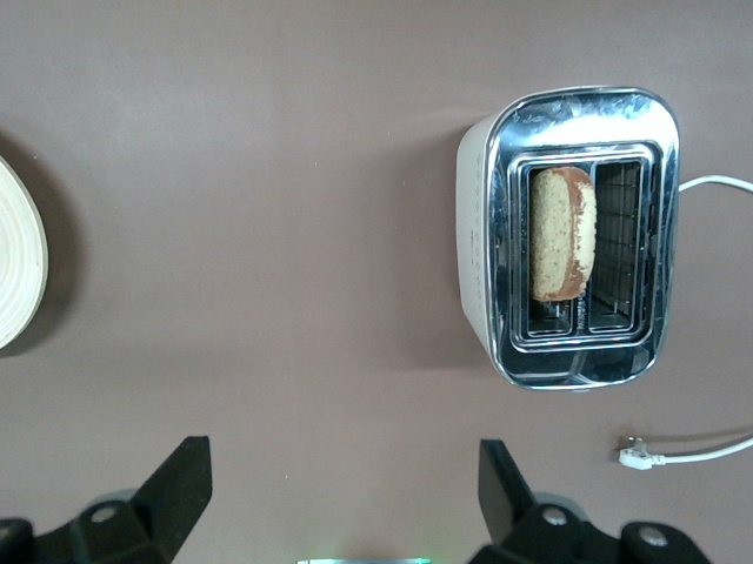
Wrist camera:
Prompt: i need the depth for the toaster seen at (597, 340)
Report lengths in cm. Roughly is fine.
Response: 39 cm

Prompt: Looking at the bread seen at (560, 196), how wide is it? Report lengths in cm. Roughly is fine.
Response: 5 cm

Prompt: Find the depth of the bread seen at (560, 196). Report lengths in cm. Roughly is fine.
Response: 34 cm

Prompt: how long the bread seen at (560, 196) is? Report lengths in cm. Roughly is fine.
Response: 10 cm

Prompt: Please estimate how far the toaster seen at (597, 340) lies from the bread seen at (560, 196). Report lengths in cm. Roughly is fine.
Response: 13 cm

